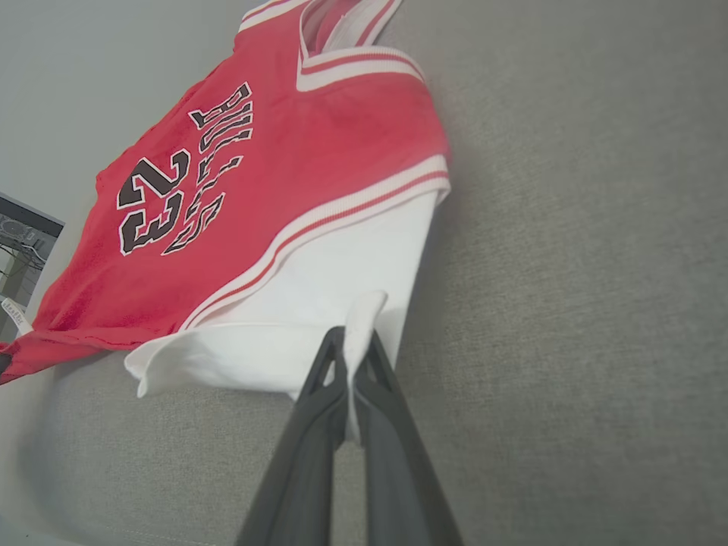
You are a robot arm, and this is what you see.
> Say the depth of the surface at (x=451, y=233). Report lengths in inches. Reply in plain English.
From where the picture was taken, the surface at (x=451, y=233) is about 5.8 inches away.
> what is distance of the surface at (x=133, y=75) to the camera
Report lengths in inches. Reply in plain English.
From where the picture was taken, the surface at (x=133, y=75) is about 29.4 inches away.
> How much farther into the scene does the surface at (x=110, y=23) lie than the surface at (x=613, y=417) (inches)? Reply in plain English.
Measured from the camera, the surface at (x=110, y=23) sits behind the surface at (x=613, y=417) by 22.4 inches.
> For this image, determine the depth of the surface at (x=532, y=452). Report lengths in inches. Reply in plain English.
The surface at (x=532, y=452) lies at roughly 4.1 inches from the camera.
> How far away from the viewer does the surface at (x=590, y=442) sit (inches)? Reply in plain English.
The camera sees the surface at (x=590, y=442) at a depth of 3.8 inches.
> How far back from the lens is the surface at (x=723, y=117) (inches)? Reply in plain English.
From the look of it, the surface at (x=723, y=117) is 4.4 inches from the camera.
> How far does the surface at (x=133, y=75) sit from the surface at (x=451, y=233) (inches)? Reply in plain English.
The Euclidean distance from the surface at (x=451, y=233) to the surface at (x=133, y=75) measures 34.0 inches.
